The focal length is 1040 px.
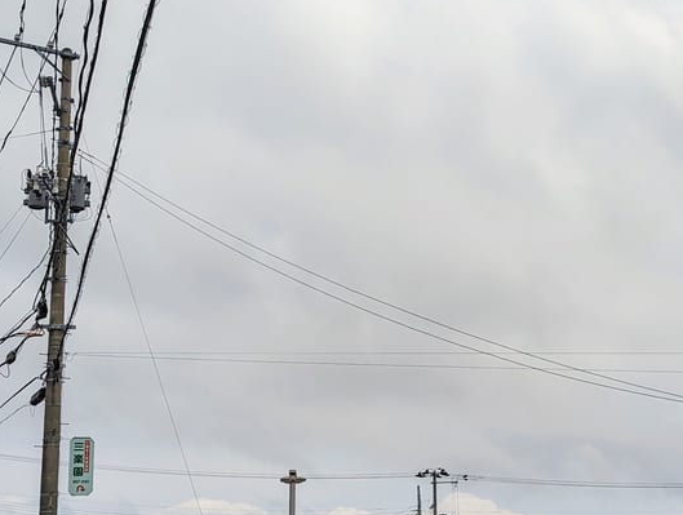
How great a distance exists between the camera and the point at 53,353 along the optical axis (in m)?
20.8

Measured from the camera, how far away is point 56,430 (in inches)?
805

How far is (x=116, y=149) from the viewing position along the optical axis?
1227 centimetres

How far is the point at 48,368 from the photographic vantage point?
20705 millimetres

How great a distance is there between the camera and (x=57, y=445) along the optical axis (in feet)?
67.1

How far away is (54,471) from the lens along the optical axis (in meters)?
20.5
